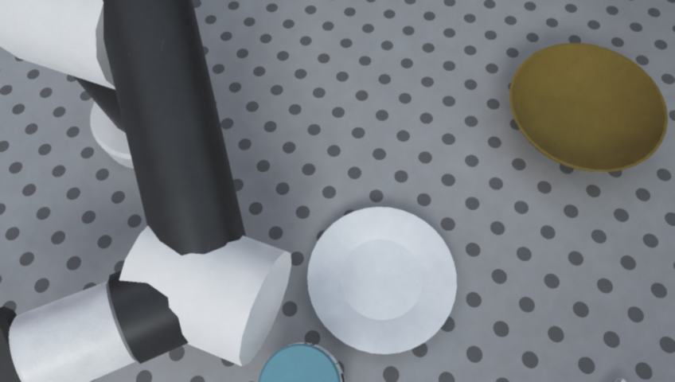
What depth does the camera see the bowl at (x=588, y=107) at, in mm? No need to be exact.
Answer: Roughly 576 millimetres from the viewpoint.
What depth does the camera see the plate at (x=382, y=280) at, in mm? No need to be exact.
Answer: Roughly 500 millimetres from the viewpoint.
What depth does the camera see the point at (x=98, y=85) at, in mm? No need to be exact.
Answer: Roughly 457 millimetres from the viewpoint.
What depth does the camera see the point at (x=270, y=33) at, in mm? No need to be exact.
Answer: Roughly 641 millimetres from the viewpoint.
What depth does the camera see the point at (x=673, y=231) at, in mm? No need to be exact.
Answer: Roughly 516 millimetres from the viewpoint.
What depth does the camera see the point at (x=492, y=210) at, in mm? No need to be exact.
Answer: Roughly 532 millimetres from the viewpoint.
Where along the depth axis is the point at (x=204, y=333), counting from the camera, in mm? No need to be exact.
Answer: The camera is 369 millimetres from the point at (x=204, y=333).
